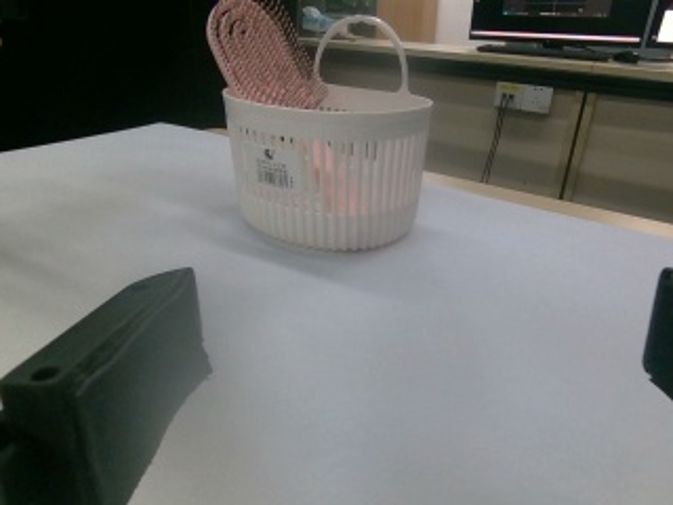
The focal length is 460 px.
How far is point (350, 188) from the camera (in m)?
0.309
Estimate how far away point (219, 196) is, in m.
0.423
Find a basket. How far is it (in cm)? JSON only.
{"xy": [329, 160], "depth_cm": 29.7}
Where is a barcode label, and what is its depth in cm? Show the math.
Pixel: (276, 163)
Edge pixels: (273, 148), (273, 186)
Apparent size = 186 - 148 = 38 px
Real size ~ 2.6 cm
Depth = focal length * real size / apparent size = 460 * 2.6 / 38 = 31.5 cm
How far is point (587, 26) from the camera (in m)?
1.581
